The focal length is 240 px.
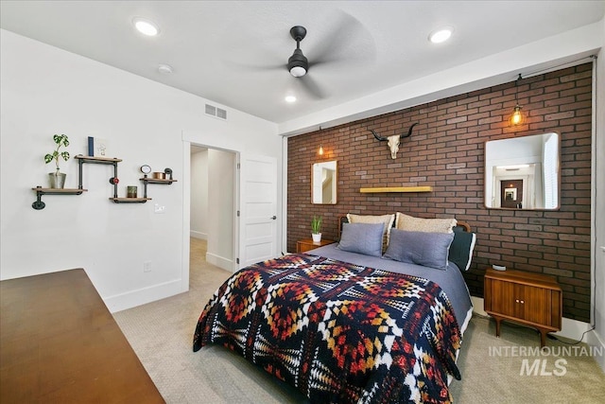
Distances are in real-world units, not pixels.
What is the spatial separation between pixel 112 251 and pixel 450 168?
4.14 m

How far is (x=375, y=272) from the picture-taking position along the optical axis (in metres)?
2.21

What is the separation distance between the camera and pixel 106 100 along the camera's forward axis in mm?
2770

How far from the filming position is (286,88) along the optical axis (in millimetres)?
3264

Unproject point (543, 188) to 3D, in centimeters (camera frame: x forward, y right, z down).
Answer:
(243, 239, -13)

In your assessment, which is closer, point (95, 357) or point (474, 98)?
point (95, 357)

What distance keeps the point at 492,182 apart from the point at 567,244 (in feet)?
2.79

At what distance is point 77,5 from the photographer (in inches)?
75.6

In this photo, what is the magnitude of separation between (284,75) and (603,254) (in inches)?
136

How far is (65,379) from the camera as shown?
2.17ft

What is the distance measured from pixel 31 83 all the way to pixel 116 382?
3.15 meters

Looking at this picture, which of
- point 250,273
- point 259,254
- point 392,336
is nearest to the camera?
point 392,336

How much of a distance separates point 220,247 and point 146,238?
67.7 inches

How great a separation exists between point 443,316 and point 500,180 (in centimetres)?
180

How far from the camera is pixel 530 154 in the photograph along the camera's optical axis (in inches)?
98.5

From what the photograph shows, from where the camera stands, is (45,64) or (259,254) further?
(259,254)

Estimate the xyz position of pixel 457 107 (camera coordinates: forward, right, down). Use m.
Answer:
(2.96, 1.87, -1.15)

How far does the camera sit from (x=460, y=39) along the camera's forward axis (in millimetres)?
2260

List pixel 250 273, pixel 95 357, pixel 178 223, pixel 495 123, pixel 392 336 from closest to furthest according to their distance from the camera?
1. pixel 95 357
2. pixel 392 336
3. pixel 250 273
4. pixel 495 123
5. pixel 178 223

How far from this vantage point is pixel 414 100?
10.3ft

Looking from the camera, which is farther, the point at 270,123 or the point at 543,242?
the point at 270,123

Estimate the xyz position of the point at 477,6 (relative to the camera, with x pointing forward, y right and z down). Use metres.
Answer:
(1.88, 1.35, -1.50)

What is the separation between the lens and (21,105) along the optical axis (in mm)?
2295
